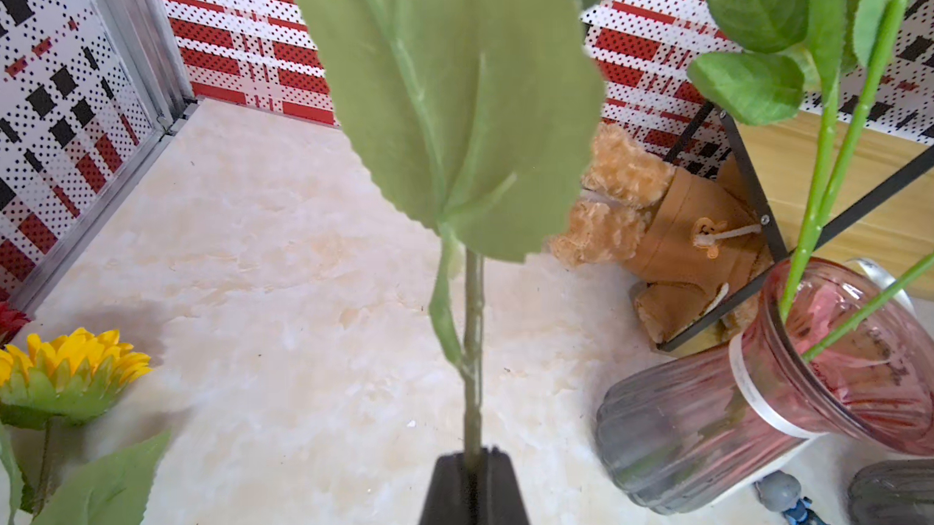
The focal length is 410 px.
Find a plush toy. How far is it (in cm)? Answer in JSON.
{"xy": [656, 219], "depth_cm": 41.4}
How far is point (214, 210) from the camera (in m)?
0.425
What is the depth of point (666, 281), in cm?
41.9
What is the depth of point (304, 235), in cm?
42.8
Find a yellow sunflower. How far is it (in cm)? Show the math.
Location: (67, 378)
Edge pixels: (62, 337), (72, 422)
Apparent size = √((72 − 62)² + (422 − 337)²) = 86 px
Real size ≈ 5.9 cm
Depth = focal length × real size ÷ apparent size = 410 × 5.9 ÷ 86 = 28.1 cm
